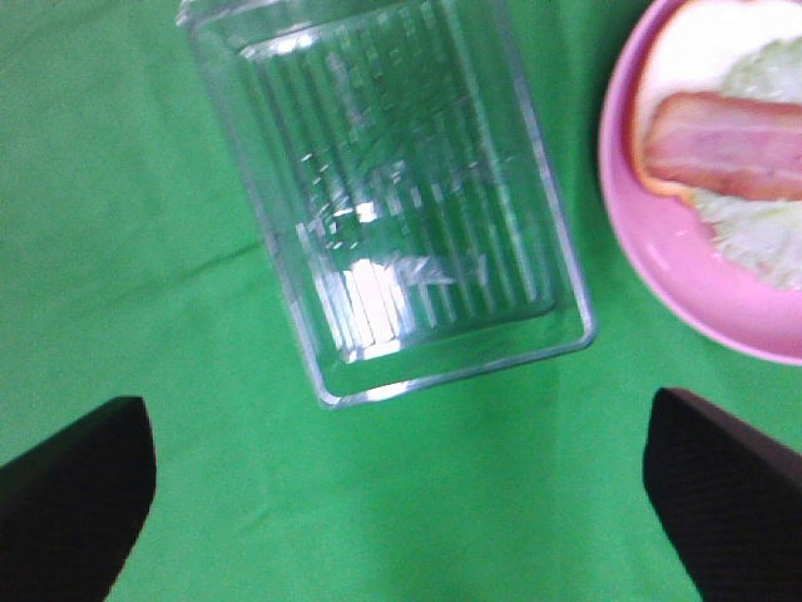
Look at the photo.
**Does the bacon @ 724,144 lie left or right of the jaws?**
Right.

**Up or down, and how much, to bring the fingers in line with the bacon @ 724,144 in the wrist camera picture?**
Up: 1 in.

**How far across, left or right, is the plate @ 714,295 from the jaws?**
Right: 6 in.

